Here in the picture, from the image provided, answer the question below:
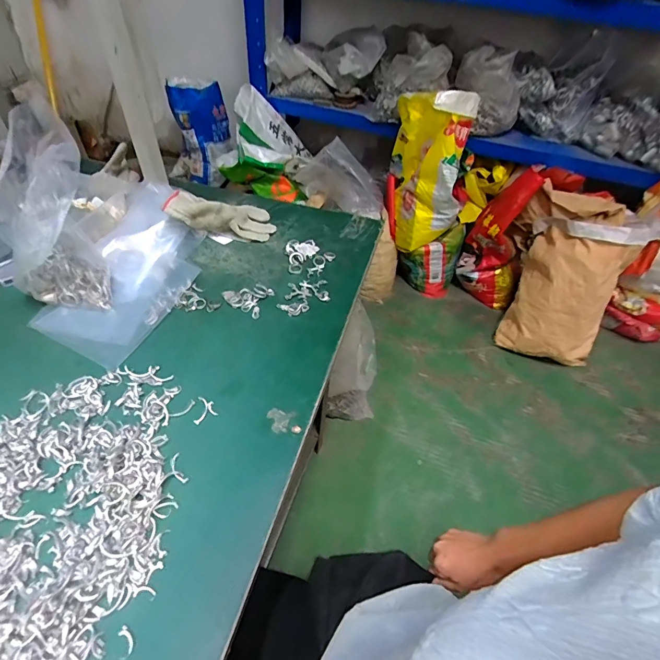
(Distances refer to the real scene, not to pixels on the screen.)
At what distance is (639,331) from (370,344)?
1.268 m

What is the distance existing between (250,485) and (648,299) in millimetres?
1718

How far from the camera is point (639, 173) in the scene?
138.2 cm

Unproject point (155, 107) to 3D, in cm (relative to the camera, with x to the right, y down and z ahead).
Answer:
(-30.6, -39.0, 67.0)

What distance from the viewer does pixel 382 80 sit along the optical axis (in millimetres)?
1660

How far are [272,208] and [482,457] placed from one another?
990mm

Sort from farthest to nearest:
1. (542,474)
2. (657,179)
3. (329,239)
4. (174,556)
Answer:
1. (657,179)
2. (542,474)
3. (329,239)
4. (174,556)

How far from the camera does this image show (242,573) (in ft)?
1.209

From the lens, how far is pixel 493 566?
1.503ft

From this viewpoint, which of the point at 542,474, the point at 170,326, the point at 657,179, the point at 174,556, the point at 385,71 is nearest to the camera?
the point at 174,556

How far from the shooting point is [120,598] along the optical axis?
1.126ft

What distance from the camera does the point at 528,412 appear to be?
4.371ft

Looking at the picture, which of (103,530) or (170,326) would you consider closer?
(103,530)

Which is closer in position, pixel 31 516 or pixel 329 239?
pixel 31 516

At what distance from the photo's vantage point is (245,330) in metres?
0.562

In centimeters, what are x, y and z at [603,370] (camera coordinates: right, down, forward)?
(106.3, 15.9, 148.6)

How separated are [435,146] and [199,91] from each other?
1303 millimetres

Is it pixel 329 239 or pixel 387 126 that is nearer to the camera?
pixel 329 239

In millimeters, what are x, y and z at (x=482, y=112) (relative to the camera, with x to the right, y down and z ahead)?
(590, -841, 1477)

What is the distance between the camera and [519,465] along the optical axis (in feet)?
4.003

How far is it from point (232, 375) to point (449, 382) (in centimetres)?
105.1

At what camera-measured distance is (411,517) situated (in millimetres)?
1056

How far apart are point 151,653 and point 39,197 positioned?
0.508 m
